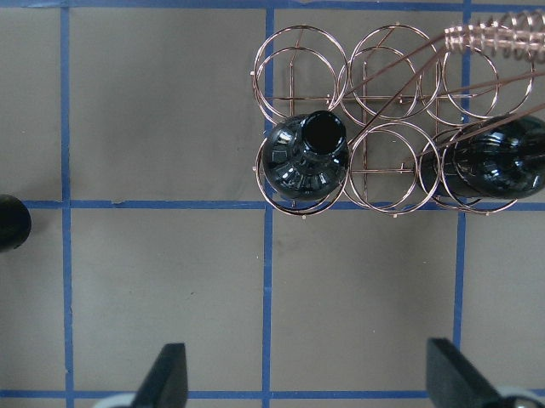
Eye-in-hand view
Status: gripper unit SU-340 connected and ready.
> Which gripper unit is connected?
The connected gripper unit is SU-340.
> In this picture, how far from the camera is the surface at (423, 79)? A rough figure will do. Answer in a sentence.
It's about 0.47 m away.
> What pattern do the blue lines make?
The blue lines make a grid of rectangles.
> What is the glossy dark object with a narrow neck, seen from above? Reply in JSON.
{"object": "bottle"}
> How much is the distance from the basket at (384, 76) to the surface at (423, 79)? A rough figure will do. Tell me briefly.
About 0.05 m.
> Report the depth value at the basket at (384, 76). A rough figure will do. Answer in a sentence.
The depth is 0.47 m.
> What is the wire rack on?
The wire rack is on a grey surface.
